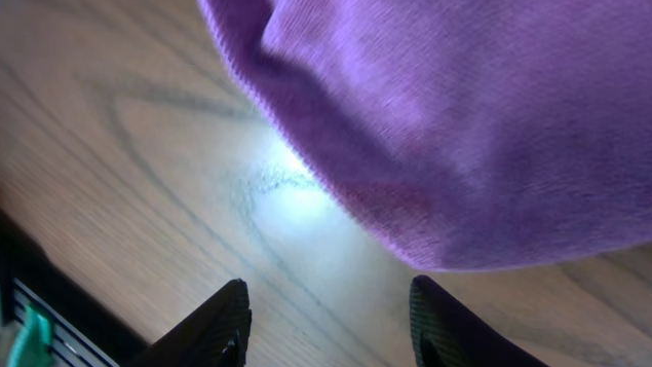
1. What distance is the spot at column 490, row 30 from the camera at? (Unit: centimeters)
10.4 cm
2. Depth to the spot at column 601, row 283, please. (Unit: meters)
0.115 m
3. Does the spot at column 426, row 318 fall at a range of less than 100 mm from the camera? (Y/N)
Y
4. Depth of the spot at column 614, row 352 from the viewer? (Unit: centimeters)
12.1 cm
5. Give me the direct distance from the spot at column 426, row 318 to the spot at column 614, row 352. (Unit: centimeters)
9.3 cm
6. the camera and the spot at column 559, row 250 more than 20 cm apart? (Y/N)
N
